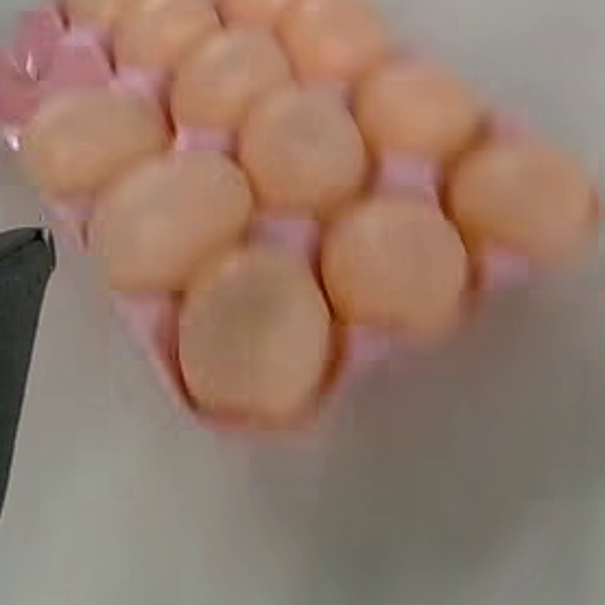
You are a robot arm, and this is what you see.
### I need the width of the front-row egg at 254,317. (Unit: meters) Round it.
0.04

